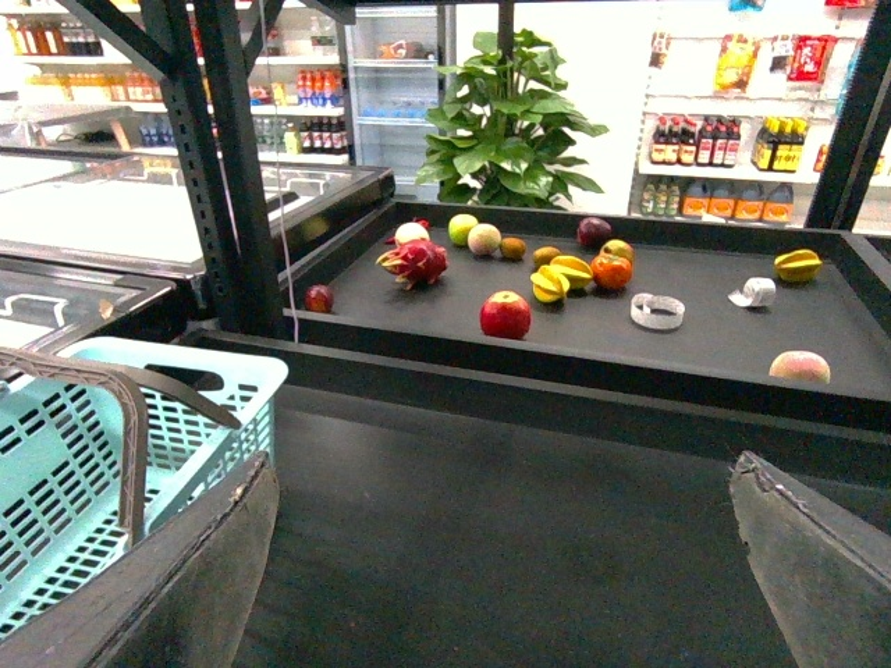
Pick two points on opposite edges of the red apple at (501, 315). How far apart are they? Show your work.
Real size ~ 9.1 cm
Endpoints: (481, 315), (531, 315)
Size in pixels = 531 - 481 = 50 px
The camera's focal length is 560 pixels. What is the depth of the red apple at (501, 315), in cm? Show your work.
Distance from the camera = focal length * real size / size in pixels = 560 * 9.1 / 50 = 101.9 cm
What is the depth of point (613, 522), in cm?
65.1
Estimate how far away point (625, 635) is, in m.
0.54
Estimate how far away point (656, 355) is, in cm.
96.2
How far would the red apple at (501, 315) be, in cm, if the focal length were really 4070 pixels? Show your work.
Distance from the camera = focal length * real size / size in pixels = 4070 * 9.1 / 50 = 740.7 cm
